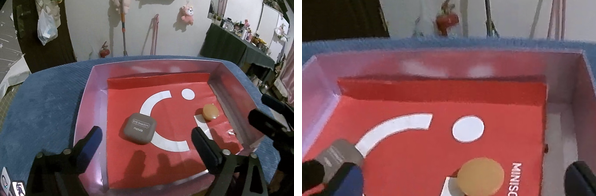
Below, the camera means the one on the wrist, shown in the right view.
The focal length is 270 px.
Input: need width of the orange round disc seen at (481,178)
Give it in centimeters.
Output: 3.8 centimetres
Input: Distance of the box seen at (594,102) from the lens, in centimeters?
Output: 18.9 centimetres
Input: Which one is more distant from the lens: the case seen at (341,155) or the orange round disc seen at (481,178)?
Output: the case
Input: Between the orange round disc seen at (481,178) and the box seen at (594,102), how far is it, in centimeters?
Output: 10.7 centimetres
